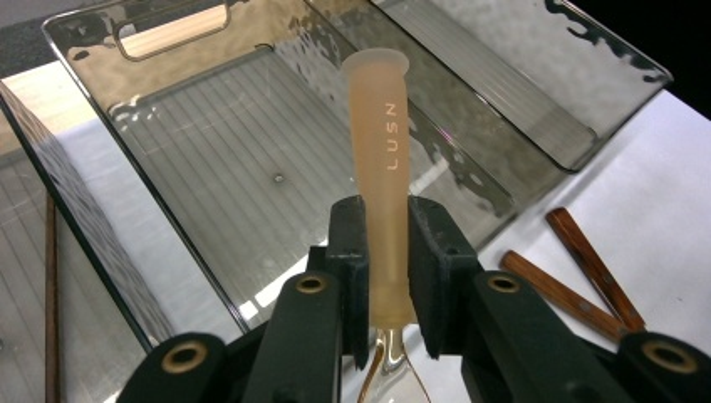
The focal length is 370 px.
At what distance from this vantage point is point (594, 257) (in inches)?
10.68

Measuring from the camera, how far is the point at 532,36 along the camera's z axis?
0.341 meters

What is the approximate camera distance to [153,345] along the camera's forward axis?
14.6cm

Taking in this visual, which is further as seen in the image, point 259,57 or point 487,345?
point 259,57

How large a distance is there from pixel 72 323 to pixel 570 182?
37.6cm

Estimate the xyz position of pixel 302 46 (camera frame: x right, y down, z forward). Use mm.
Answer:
(-43, -127, 296)

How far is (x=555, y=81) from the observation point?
0.346 metres

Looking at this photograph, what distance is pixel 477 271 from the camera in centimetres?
7.4

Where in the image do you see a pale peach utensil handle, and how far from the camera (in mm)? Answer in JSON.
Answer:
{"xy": [379, 158], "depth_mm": 86}

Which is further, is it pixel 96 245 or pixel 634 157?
pixel 634 157

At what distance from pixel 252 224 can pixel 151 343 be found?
11.5 cm

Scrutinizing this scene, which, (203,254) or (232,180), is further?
(232,180)

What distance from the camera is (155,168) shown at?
0.261 metres

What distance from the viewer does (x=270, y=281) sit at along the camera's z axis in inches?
9.32

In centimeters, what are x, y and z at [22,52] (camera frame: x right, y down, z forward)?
(-104.9, -46.9, 114.2)

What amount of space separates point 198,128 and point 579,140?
0.334 meters

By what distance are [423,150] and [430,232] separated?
0.167 m

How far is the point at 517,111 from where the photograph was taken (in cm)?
34.2
